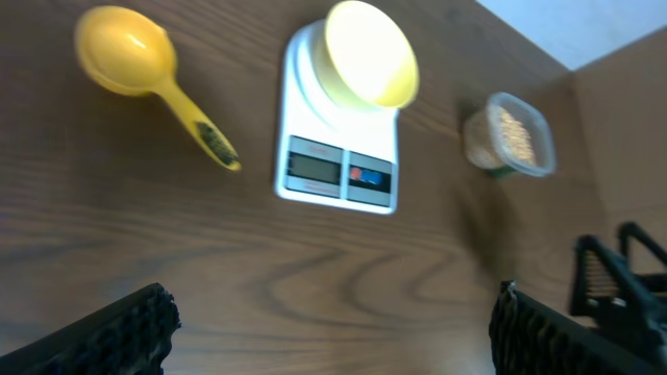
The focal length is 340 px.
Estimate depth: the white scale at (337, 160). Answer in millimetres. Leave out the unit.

362

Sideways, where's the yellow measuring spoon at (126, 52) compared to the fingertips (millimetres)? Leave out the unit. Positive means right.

-163

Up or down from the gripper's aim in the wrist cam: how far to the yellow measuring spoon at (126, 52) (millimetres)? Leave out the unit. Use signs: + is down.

-52

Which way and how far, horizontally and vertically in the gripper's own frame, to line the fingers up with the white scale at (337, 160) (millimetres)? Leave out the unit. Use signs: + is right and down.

+1, +61

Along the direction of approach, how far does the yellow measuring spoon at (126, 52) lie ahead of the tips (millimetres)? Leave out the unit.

210

